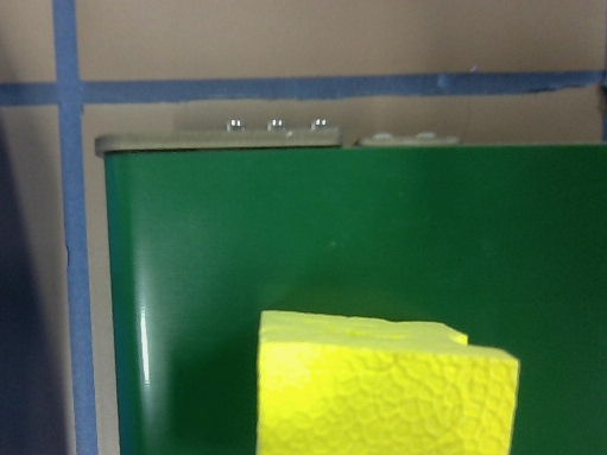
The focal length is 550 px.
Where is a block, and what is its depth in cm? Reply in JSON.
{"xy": [379, 450], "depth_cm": 13.1}
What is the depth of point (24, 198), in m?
0.247
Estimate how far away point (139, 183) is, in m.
0.177
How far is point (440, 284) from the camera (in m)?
0.180
